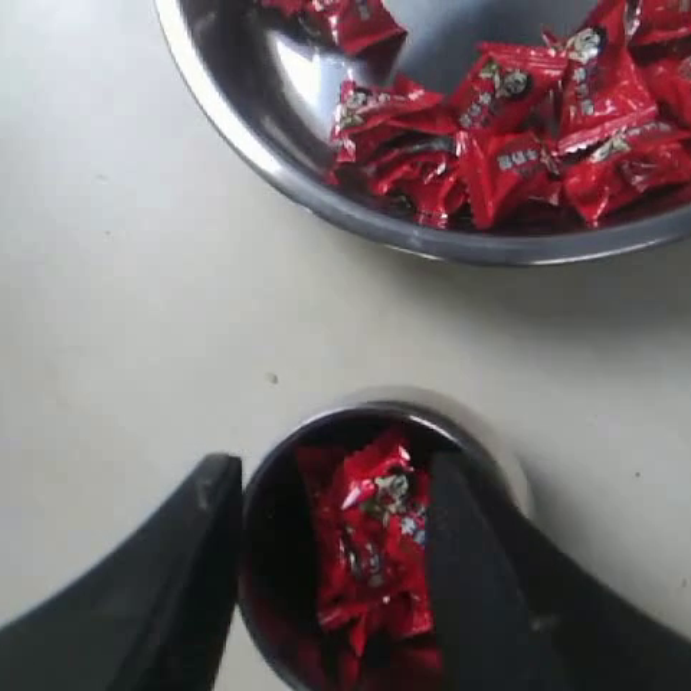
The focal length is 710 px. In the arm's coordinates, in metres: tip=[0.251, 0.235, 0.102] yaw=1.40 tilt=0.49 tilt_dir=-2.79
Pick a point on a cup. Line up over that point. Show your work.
Cup: at (387, 408)
Going straight down, the gripper lands at: (385, 466)
Error right in the image ≈ 0.001 m
Error up in the image ≈ 0.013 m
Image right, in the arm's axes = (cos(yaw), sin(yaw)) = (cos(1.40), sin(1.40)) = (0.170, 0.985)
Image up, in the arm's axes = (-sin(yaw), cos(yaw)) = (-0.985, 0.170)
Move = error right × image right + error up × image up = 0.001 × (0.170, 0.985) + 0.013 × (-0.985, 0.170) = (-0.013, 0.003) m
New position = tip + move = (0.251, 0.235) + (-0.013, 0.003) = (0.238, 0.238) m
Length of the move = √((-0.013)² + 0.003²) = 0.013 m
Already lined up (within 0.02 m)? 0.013 < 0.02, so yes
